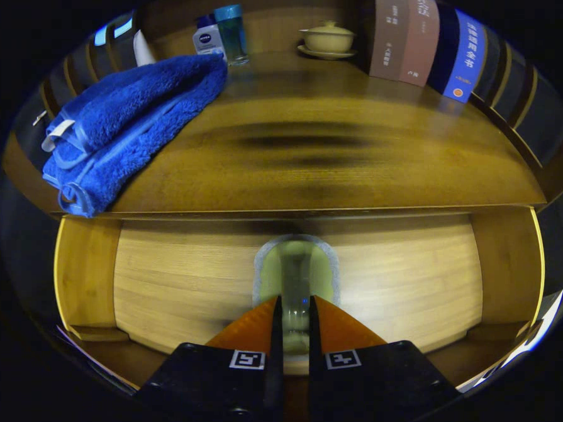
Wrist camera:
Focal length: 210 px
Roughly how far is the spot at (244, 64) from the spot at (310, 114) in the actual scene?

~194mm

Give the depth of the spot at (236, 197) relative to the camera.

~101mm

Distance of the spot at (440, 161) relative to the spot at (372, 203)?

~70mm

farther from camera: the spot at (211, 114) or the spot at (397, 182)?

the spot at (211, 114)

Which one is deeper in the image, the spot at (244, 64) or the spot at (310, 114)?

the spot at (244, 64)

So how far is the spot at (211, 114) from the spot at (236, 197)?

~100mm

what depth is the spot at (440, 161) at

~102mm

